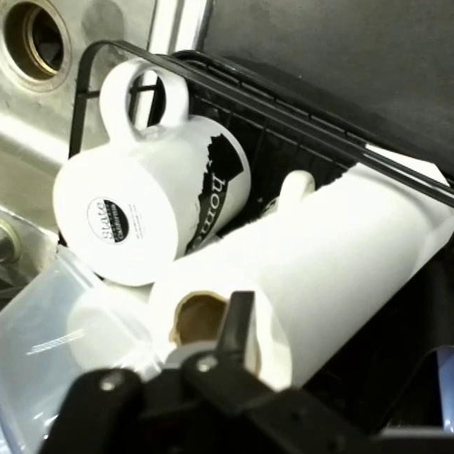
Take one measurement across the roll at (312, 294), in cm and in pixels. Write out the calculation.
Real span ≈ 6.4 cm
Opposite edges: (270, 215), (340, 347)
Apparent span = √((340 − 270)² + (347 − 215)²) = 149 px
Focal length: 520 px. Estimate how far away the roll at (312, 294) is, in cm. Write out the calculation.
Distance = focal length × real span ÷ apparent span = 520 × 6.4 ÷ 149 = 22.3 cm
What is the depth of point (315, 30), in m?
0.38
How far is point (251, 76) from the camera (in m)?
0.36
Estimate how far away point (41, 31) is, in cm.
64.0
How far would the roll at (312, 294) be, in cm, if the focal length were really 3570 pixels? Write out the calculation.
Distance = focal length × real span ÷ apparent span = 3570 × 6.4 ÷ 149 = 153.3 cm
